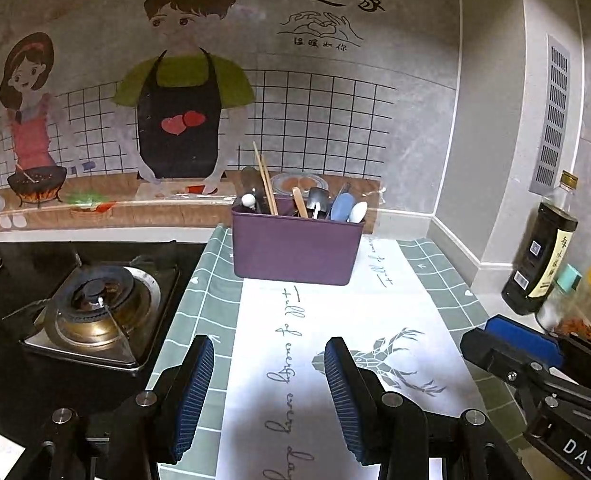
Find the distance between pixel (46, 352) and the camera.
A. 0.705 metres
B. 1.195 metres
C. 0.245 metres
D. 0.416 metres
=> C
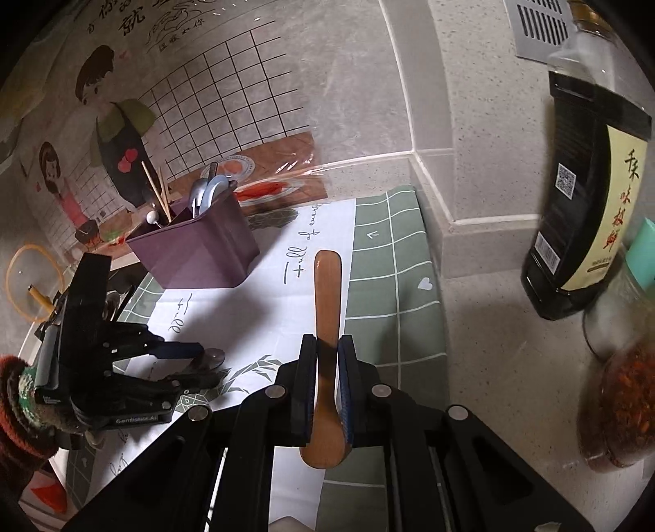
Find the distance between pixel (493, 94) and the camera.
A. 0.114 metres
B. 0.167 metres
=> A
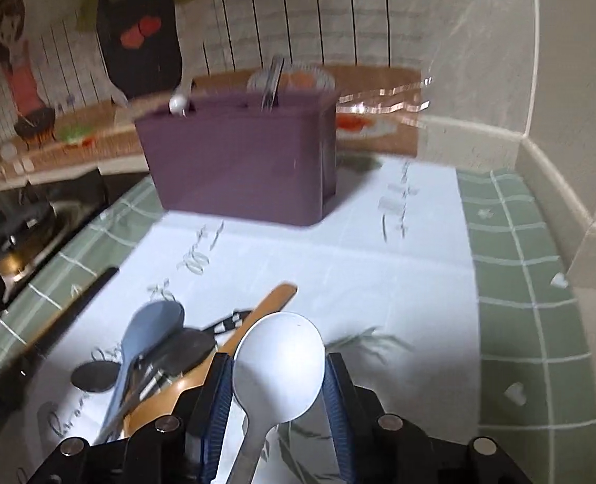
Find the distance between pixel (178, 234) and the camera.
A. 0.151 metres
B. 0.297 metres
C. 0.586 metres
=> B
